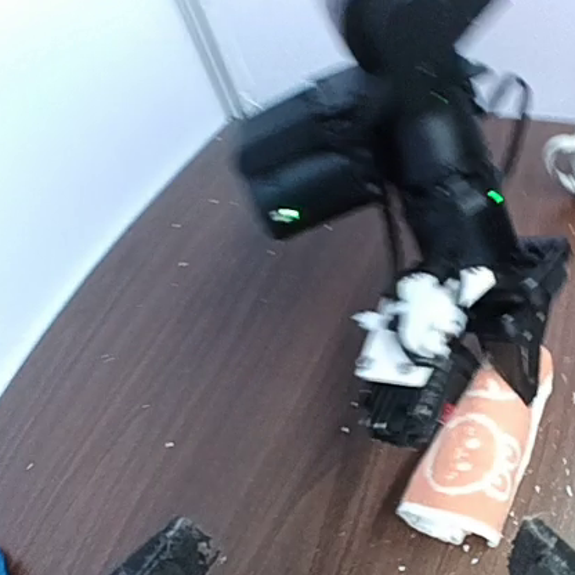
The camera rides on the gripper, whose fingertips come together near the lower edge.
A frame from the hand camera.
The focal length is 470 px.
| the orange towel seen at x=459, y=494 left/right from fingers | right by 5.6 centimeters |
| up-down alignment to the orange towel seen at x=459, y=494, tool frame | down by 9.8 centimeters |
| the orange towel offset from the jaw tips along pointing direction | 10.5 centimeters |
